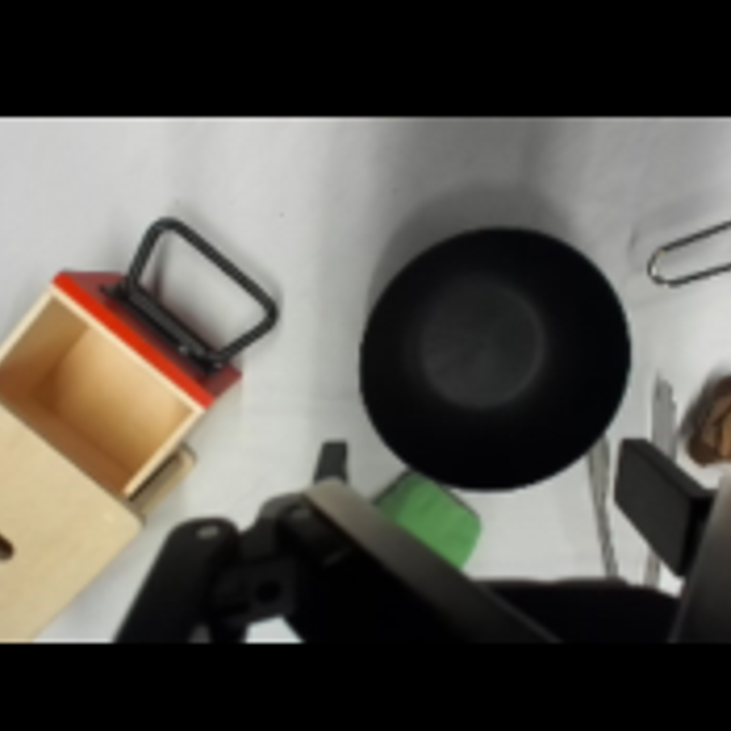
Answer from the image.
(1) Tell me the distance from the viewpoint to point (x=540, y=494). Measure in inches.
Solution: 16.3
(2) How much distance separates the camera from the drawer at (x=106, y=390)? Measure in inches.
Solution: 16.0
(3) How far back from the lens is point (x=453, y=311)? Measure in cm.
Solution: 38.4
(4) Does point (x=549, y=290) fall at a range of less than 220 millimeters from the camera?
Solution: nope
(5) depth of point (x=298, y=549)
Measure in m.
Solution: 0.102
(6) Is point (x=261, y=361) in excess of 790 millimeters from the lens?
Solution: nope
